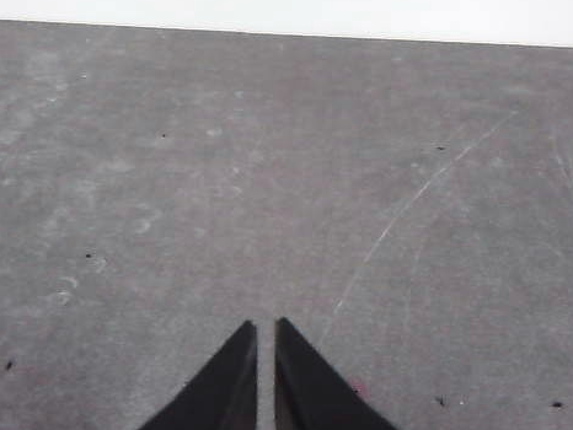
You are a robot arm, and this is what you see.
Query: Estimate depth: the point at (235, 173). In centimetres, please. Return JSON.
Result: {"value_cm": 40.6}
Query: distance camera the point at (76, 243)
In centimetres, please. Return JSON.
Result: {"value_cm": 32.7}
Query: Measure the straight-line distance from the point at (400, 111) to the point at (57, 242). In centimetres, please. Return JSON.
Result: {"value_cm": 32.7}
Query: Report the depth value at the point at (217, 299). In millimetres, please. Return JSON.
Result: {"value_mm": 298}
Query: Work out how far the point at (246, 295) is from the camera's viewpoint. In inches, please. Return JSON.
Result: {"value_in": 11.9}
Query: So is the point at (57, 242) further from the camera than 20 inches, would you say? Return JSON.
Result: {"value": false}
